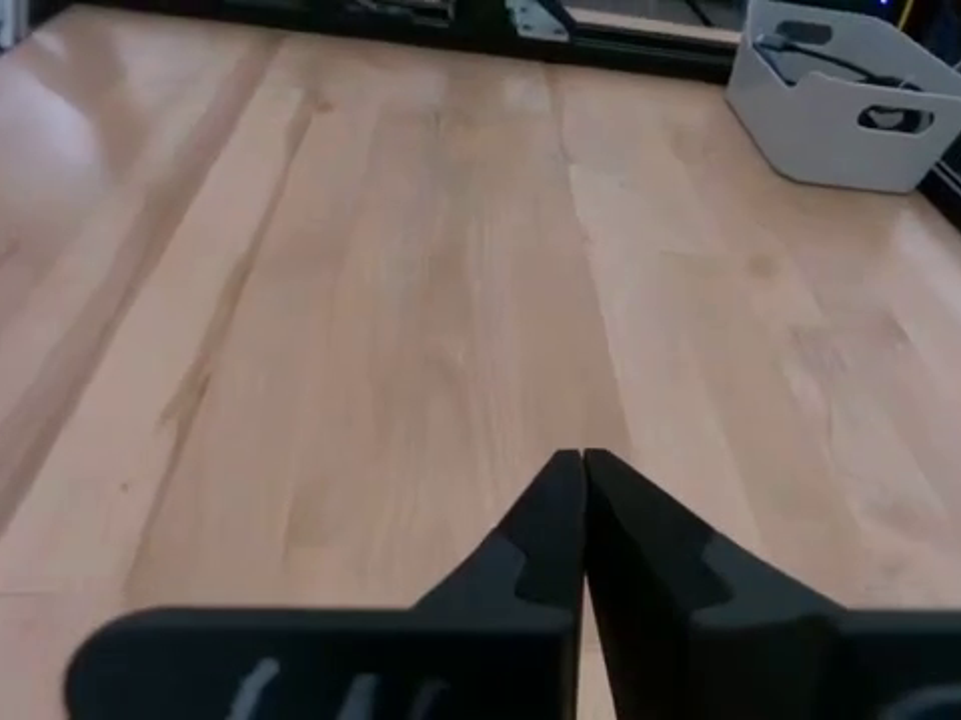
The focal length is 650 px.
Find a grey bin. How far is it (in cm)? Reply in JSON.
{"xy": [799, 119], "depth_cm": 48.2}
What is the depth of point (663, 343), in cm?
34.2
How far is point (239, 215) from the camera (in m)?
0.367
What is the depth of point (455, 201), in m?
0.412
